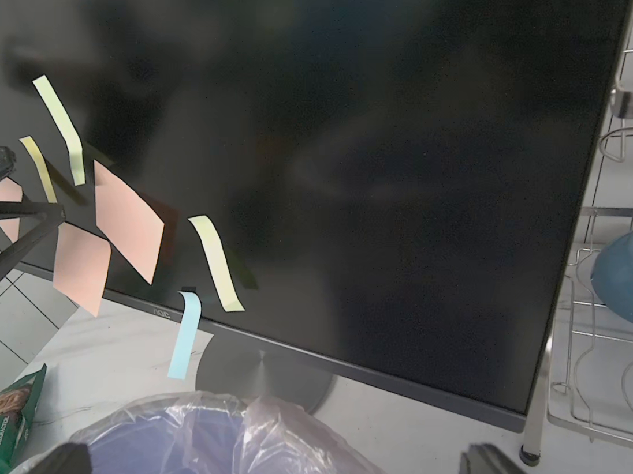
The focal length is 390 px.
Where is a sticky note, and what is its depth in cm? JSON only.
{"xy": [209, 239], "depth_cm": 27.9}
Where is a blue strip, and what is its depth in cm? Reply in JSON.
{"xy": [190, 318], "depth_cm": 34.1}
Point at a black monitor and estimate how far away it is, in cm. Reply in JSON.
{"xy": [333, 73], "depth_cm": 17.0}
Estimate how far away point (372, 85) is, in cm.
16.5
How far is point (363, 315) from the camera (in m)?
0.25
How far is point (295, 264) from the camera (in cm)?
25.2
